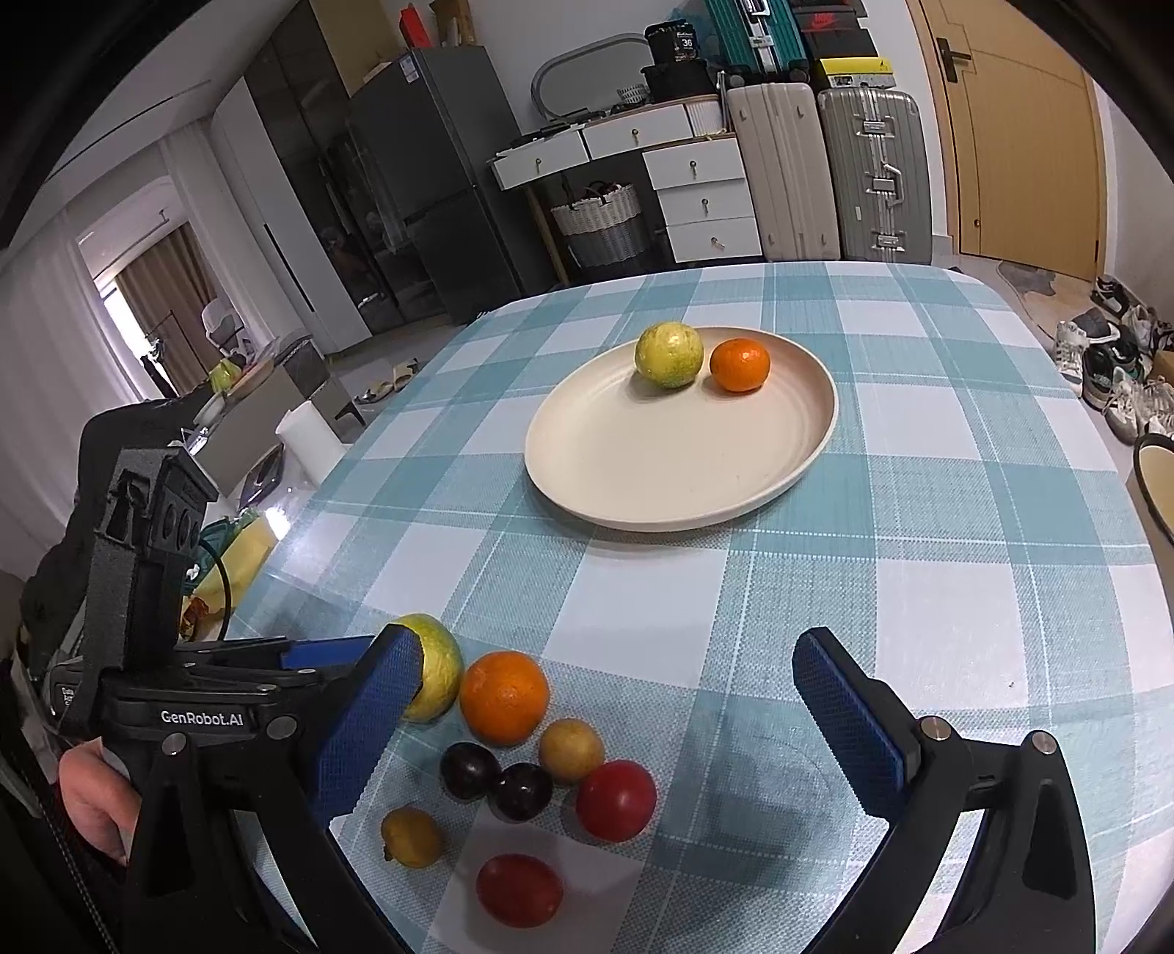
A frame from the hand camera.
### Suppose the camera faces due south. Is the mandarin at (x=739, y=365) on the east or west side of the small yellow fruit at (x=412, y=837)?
west

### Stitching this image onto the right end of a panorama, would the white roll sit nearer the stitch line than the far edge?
yes

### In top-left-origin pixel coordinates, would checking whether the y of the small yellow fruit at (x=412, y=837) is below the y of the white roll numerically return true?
no

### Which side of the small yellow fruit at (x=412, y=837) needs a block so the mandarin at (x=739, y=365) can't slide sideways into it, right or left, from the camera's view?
right

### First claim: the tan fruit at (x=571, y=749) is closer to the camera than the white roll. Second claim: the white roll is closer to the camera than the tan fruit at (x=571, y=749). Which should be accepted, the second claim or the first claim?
the first claim

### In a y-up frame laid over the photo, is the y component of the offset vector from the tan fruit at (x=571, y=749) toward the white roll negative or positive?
positive

